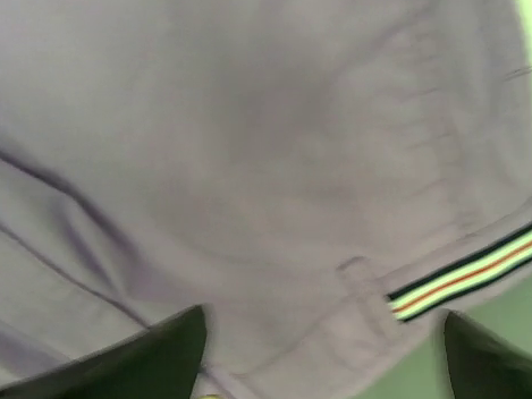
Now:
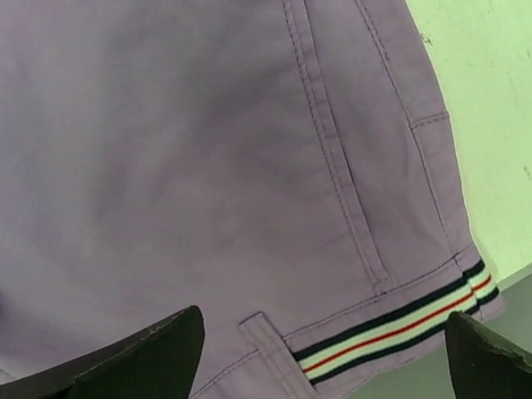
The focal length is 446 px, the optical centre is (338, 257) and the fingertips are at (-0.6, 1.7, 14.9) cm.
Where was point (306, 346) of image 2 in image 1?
[400, 286]
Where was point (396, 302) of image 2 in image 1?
[481, 242]
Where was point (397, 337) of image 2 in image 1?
[482, 275]
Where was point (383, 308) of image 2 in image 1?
[470, 248]
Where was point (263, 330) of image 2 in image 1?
[360, 274]
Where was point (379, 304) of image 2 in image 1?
[466, 244]
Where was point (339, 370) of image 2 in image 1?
[429, 308]
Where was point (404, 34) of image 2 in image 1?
out of view
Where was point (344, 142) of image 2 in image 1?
[445, 95]
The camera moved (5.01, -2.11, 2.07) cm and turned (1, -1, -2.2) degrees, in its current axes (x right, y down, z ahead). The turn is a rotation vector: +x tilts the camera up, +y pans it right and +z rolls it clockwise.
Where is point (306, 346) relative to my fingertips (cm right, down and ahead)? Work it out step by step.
In image 1: (400, 286)
Lens distortion: small
Corrected for the turn = (400, 286) rotated by (-1, 1, 2.2) degrees = (407, 296)
Shift in x = 407 - 306 = 101 px
Pixels from centre = 407 - 338 = 69 px
Depth = (focal length · move right - pixels from centre · move ahead) / shift = (446 · 5.01 - 69 · 2.07) / 101 = (2234.46 - 142.83) / 101 = 2091.63 / 101 = 20.7 cm
Right of the camera = (x - centre x) · depth / focal length = (306 - 338) · 20.7 / 446 = -1.5 cm
Down from the camera = (y - centre y) · depth / focal length = (346 - 257) · 20.7 / 446 = 4.1 cm
Offset = (right, down, depth) - fingertips = (-1.5, 4.1, 20.7) - (-0.6, 1.7, 14.9) = (-0.9, 2.4, 5.8) cm
Would closing now pinch that exact spot? no
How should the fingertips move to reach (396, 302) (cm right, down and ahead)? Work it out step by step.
In image 1: (481, 242)
Lens distortion: small
Corrected for the turn = (481, 242) rotated by (-1, 1, 2.2) degrees = (490, 255)
Shift in x = 490 - 396 = 94 px
Pixels from centre = 490 - 338 = 152 px
Depth = (focal length · move right - pixels from centre · move ahead) / shift = (446 · 5.01 - 152 · 2.07) / 94 = (2234.46 - 314.64) / 94 = 1919.82 / 94 = 20.4 cm
Right of the camera = (x - centre x) · depth / focal length = (396 - 338) · 20.4 / 446 = 2.7 cm
Down from the camera = (y - centre y) · depth / focal length = (302 - 257) · 20.4 / 446 = 2.1 cm
Offset = (right, down, depth) - fingertips = (2.7, 2.1, 20.4) - (-0.6, 1.7, 14.9) = (3.3, 0.4, 5.5) cm
Would closing now pinch that exact spot? no
